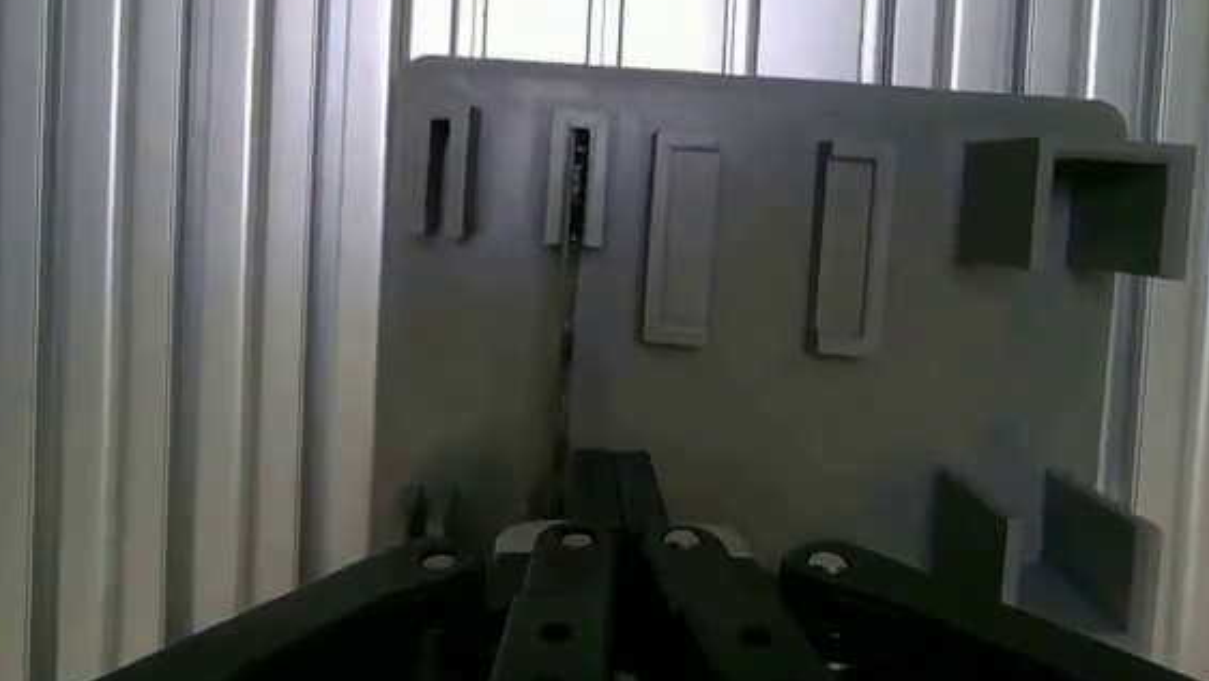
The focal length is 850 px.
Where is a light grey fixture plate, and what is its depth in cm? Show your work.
Pixel: (789, 336)
Endpoints: (384, 301), (1107, 333)
Size in the image = √((1107 − 384)² + (333 − 301)²) = 724 px
Physical size ≈ 20.8 cm
Depth = focal length × physical size ÷ size in the image = 850 × 20.8 ÷ 724 = 24.4 cm
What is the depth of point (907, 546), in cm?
24.0
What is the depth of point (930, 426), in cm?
24.0
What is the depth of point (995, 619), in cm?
8.8
